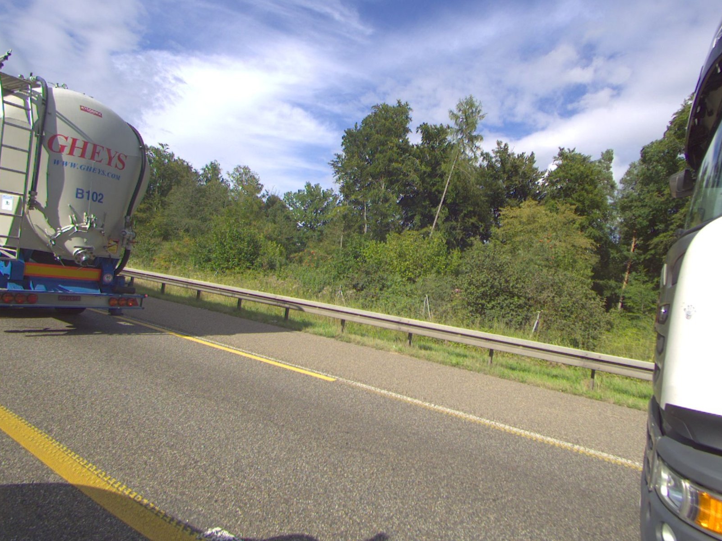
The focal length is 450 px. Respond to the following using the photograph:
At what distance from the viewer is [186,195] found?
80.0m

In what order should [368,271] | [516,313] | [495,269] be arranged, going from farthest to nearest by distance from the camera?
[368,271]
[495,269]
[516,313]

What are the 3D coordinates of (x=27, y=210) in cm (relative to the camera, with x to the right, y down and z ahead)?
(-480, -83, 676)

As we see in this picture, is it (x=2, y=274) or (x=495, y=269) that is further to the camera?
(x=495, y=269)

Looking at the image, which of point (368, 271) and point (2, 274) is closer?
point (2, 274)

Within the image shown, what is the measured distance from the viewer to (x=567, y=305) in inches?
593

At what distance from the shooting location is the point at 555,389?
25.8ft

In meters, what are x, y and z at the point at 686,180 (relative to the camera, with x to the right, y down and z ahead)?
(2.62, -0.70, 3.45)

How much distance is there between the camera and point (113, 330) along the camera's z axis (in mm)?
8218

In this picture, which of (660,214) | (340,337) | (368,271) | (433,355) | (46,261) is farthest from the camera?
(660,214)

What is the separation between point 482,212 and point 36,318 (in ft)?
191

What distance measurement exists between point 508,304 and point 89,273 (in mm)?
13003

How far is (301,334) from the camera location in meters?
10.8

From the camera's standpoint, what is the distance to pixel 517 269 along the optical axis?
18.0 metres

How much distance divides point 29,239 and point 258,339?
4.05 metres

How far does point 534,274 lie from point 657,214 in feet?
145

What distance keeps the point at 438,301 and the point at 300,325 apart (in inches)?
384

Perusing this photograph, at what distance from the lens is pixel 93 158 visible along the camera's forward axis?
7164mm

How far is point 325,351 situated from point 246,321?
12.8 ft

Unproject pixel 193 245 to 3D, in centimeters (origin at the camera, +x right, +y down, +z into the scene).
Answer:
(-1170, -163, 3225)

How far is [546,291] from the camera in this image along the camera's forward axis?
15511mm

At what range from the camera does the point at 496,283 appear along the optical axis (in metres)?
16.2

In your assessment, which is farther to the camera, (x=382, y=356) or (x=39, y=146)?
(x=382, y=356)
